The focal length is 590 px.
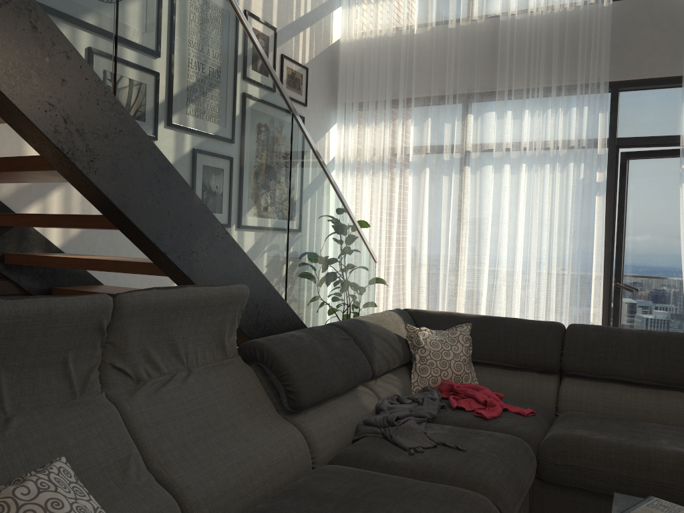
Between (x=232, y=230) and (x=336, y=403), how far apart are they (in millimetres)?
829

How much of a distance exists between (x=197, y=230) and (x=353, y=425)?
39.3 inches

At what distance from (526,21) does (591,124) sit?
1.00 meters

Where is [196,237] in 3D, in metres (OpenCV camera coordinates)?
(-0.53, -0.07, 2.17)

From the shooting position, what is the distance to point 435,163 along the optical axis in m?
5.13

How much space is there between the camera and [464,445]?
2.20m

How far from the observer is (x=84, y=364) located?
1.63 m

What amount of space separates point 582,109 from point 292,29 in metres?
2.39

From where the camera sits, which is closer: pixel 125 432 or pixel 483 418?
pixel 125 432

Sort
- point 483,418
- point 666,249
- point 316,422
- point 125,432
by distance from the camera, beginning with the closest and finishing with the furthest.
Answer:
point 125,432 → point 316,422 → point 483,418 → point 666,249

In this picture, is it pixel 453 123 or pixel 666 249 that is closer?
pixel 666 249

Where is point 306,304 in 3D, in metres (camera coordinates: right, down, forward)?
(-0.18, 0.24, 2.99)

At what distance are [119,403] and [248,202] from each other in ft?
3.55

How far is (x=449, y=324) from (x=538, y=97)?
2390 millimetres

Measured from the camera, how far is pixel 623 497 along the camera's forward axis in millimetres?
1965

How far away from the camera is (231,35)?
236cm

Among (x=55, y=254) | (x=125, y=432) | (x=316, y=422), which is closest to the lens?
(x=125, y=432)

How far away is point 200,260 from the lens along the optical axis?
2192 millimetres

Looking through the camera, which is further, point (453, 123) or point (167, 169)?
point (453, 123)

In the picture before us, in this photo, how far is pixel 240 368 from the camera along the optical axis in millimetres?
2171

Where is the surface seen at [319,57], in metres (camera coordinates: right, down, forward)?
(-0.20, -1.78, 5.30)

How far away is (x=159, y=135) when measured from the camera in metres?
2.05

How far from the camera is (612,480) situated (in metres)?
2.25
